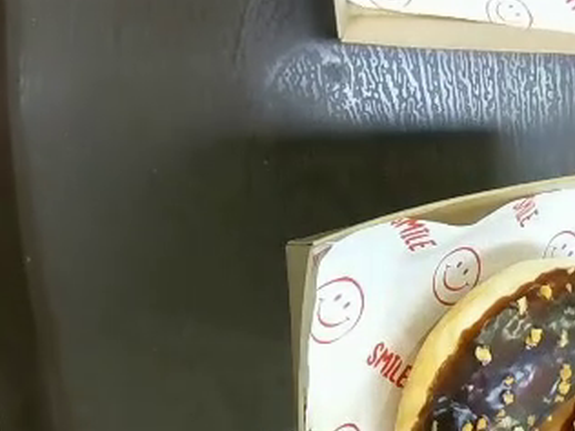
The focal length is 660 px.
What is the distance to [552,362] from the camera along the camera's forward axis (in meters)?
0.160

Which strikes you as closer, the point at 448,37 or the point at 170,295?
the point at 448,37

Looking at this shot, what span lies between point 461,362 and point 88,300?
162 millimetres

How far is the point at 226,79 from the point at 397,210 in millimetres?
82

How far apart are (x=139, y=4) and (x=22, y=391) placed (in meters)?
0.163

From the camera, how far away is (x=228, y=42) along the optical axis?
9.24 inches

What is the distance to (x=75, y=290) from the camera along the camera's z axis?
10.09 inches

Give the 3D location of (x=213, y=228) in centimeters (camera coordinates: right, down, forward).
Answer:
(-2.8, 0.5, 25.1)

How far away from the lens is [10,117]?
0.239m

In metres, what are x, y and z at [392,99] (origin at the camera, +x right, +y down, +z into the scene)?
(0.039, -0.044, 0.241)

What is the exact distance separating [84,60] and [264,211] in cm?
8.9

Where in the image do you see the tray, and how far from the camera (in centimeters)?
(151,184), 24.7 centimeters

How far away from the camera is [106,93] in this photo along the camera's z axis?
23.8 centimetres

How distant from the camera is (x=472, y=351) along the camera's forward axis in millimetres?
152

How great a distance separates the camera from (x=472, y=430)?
0.155m

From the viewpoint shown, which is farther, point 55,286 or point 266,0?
point 55,286

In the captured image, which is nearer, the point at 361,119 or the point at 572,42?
the point at 572,42

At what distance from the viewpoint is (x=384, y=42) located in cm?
20.0
